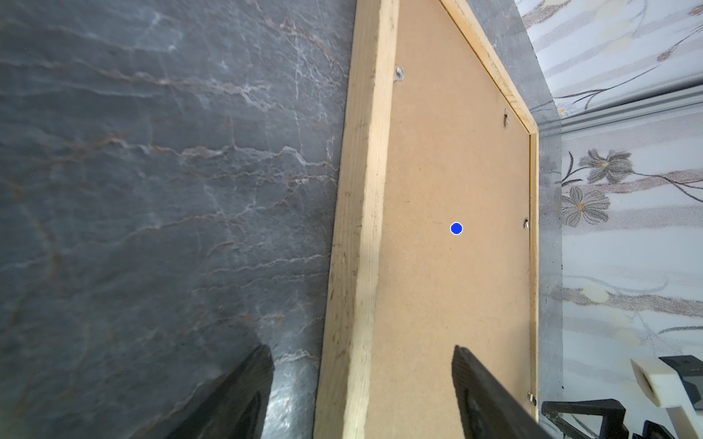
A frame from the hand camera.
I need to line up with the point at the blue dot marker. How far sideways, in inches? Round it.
right 3
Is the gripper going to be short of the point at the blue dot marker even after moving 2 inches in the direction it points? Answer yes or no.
yes
